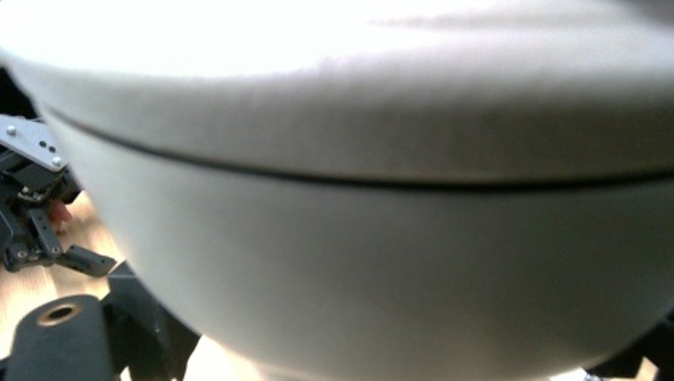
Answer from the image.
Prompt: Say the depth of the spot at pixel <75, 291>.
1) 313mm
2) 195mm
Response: 1

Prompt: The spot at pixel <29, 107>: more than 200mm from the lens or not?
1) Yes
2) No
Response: 1

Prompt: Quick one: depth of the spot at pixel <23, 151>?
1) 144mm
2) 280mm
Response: 2

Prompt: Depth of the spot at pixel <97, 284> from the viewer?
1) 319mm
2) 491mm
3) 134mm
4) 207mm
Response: 1

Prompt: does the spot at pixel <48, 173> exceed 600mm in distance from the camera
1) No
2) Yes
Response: 1

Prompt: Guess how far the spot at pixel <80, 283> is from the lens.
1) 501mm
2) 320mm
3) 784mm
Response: 2

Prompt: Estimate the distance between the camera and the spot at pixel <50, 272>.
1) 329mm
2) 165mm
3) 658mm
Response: 1

